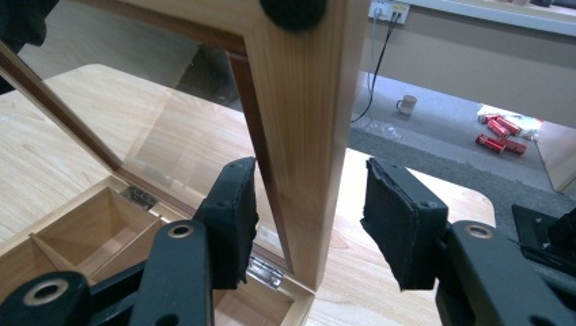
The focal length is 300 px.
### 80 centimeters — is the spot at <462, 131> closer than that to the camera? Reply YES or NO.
NO.

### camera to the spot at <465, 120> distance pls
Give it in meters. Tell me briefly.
The camera is separated from the spot at <465, 120> by 1.947 meters.

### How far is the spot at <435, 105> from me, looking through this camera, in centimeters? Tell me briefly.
Measured from the camera, the spot at <435, 105> is 205.6 centimeters away.

